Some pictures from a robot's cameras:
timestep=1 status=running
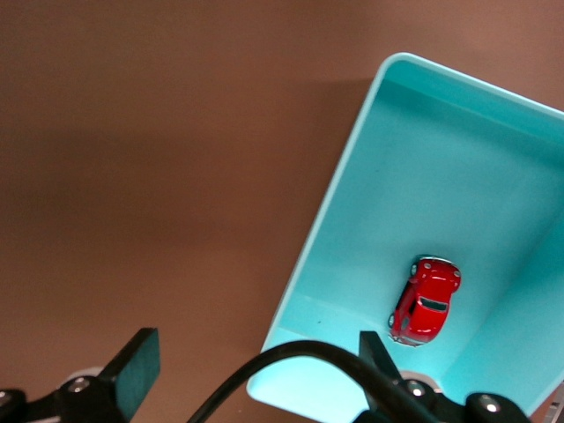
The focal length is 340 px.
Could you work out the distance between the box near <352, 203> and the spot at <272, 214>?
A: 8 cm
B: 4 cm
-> A
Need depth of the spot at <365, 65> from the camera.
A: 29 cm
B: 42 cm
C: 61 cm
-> A
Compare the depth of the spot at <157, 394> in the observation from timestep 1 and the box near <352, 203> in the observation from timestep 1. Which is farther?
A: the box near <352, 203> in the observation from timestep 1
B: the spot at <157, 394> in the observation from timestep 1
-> B
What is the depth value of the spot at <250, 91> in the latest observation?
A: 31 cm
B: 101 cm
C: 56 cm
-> A
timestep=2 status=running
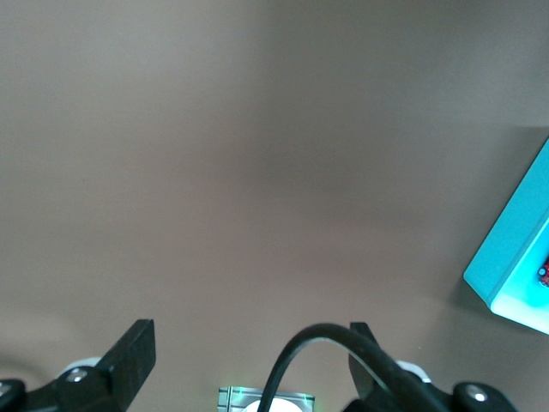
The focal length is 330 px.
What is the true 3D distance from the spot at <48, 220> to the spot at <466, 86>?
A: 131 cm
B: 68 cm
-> B
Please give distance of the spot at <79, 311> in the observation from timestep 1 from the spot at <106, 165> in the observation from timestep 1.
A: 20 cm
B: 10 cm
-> A
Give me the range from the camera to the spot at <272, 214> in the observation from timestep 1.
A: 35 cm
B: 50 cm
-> A
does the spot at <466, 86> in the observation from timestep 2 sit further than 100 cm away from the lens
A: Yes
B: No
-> B
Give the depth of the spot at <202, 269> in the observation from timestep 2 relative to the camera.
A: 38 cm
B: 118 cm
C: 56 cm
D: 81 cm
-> C
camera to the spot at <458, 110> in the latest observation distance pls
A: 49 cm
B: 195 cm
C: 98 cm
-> A
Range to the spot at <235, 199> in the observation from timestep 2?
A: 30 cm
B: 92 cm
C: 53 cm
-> C
